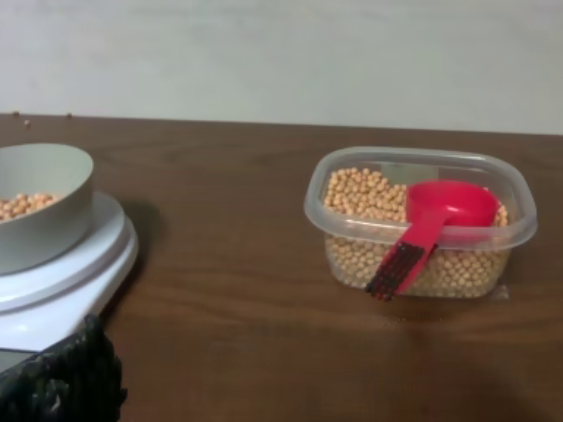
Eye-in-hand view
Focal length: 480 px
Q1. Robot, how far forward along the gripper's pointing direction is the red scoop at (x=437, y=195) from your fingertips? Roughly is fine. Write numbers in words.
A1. Twenty-six centimetres

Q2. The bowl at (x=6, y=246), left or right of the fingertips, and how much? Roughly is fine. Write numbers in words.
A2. Twenty-one centimetres to the left

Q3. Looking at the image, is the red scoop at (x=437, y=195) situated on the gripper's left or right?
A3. Right

